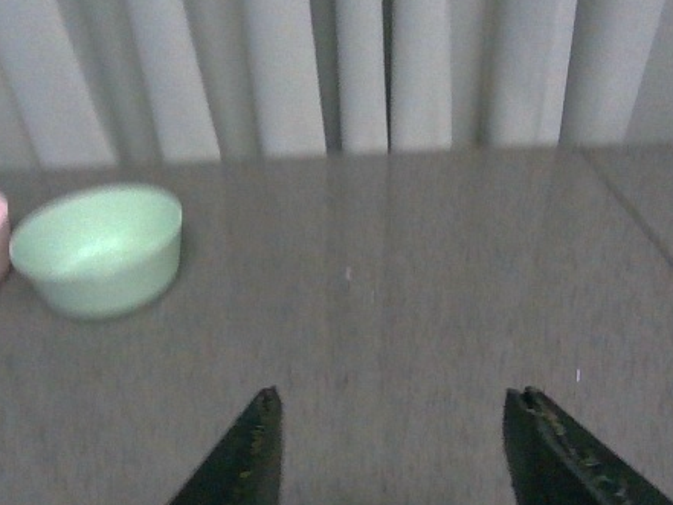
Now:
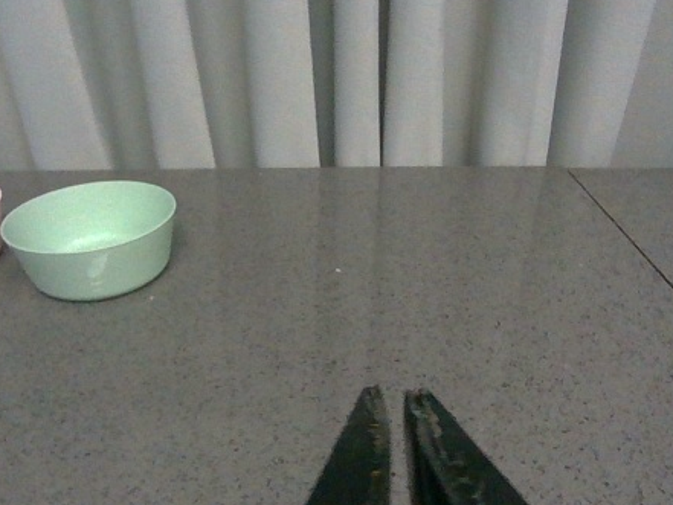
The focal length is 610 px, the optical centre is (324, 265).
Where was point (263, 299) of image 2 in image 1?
[274, 310]
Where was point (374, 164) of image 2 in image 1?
[382, 149]
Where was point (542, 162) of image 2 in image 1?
[554, 140]
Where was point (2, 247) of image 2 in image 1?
[12, 265]
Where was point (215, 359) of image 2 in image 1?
[230, 378]
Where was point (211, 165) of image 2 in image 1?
[216, 156]
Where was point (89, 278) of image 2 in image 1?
[100, 297]
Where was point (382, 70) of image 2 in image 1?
[387, 55]
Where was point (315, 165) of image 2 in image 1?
[321, 154]
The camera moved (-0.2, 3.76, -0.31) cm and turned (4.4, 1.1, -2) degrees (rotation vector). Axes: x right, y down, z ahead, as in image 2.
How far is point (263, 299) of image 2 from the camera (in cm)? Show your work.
Match in image 1: (274, 310)
Lens distortion: small
Without the rotation = (274, 310) rotated by (-4.4, -1.1, 2) degrees = (259, 356)
Disparity in y = 356 − 299 = 57 px
Pixels from centre = 356 − 265 = 91 px
Depth = (focal length × move down − pixels from centre × move ahead) / disparity = (610 × 3.76 − 91 × (-0.31)) / 57 = (2293.6 − (-28.21)) / 57 = 2321.81 / 57 = 40.7 cm
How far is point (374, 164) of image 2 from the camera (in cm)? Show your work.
Match in image 1: (382, 149)
Lens distortion: small
Without the rotation = (382, 149) rotated by (-4.4, -1.1, 2) degrees = (373, 199)
Disparity in y = 199 − 164 = 35 px
Pixels from centre = 199 − 265 = -66 px
Depth = (focal length × move down − pixels from centre × move ahead) / disparity = (610 × 3.76 − (-66) × (-0.31)) / 35 = (2293.6 − 20.46) / 35 = 2273.14 / 35 = 64.9 cm
